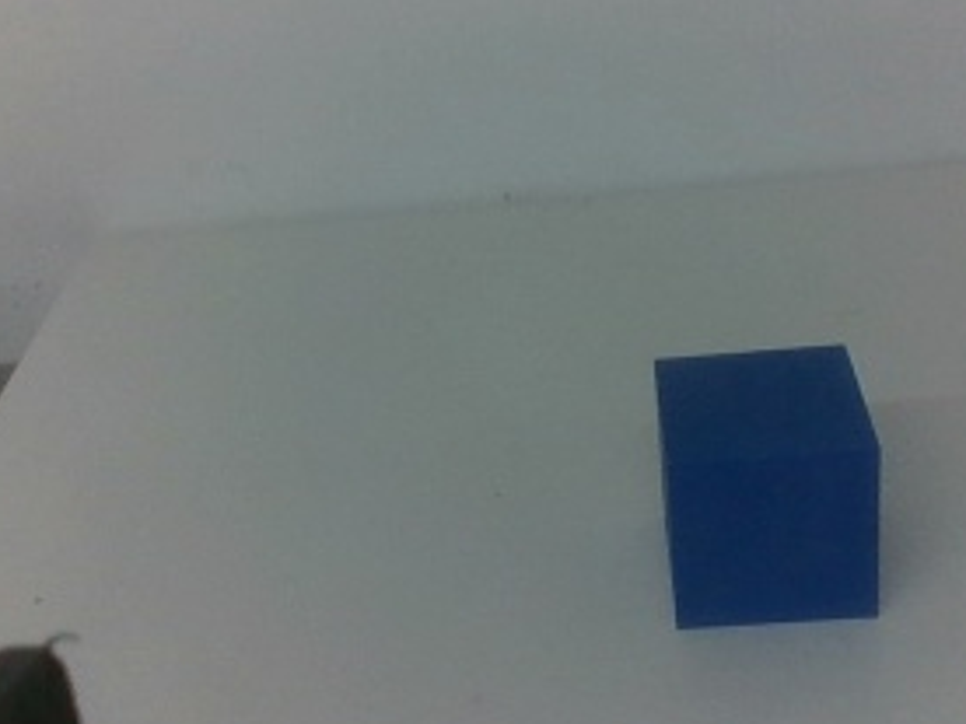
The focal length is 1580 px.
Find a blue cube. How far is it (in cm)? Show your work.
Location: (771, 484)
Edges: (763, 350), (782, 622)
Apparent span = sqrt((782 - 763)**2 + (622 - 350)**2) = 273 px
Actual span ~ 6.8 cm
Distance from the camera = focal length * actual span / apparent span = 1580 * 6.8 / 273 = 39.4 cm
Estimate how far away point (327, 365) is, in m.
0.540
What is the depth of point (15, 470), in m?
0.504
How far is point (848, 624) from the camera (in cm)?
39.6
